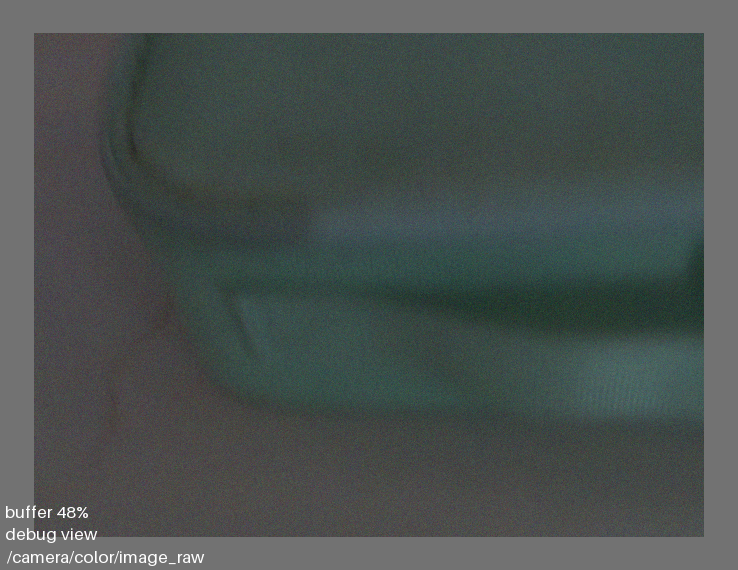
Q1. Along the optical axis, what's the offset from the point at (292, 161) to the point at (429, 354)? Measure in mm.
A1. ~24 mm.

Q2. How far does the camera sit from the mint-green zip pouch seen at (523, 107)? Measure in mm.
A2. ~153 mm.

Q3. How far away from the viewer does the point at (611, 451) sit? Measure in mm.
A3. ~198 mm.

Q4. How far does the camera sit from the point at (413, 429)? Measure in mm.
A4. ~208 mm.

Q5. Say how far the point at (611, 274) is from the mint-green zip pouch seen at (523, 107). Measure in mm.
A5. ~39 mm.

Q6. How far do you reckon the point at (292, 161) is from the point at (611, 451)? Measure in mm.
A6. ~118 mm.

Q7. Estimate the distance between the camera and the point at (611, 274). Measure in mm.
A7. ~148 mm.

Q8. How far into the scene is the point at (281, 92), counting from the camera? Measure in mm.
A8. ~164 mm.

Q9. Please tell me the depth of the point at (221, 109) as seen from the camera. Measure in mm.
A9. ~163 mm.

